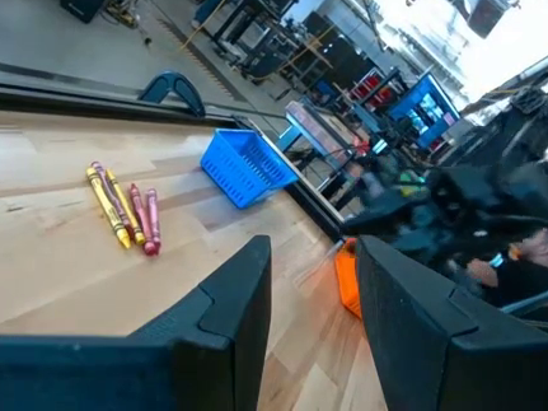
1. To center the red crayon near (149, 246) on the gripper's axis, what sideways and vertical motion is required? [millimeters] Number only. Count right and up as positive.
(-128, -120)
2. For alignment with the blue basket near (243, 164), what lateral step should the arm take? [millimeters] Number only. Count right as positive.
-62
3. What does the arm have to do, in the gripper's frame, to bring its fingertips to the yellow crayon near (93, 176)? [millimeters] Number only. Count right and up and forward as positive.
(-184, -65, 261)
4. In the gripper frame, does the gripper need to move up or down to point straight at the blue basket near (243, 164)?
down
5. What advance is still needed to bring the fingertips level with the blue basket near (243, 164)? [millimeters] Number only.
427
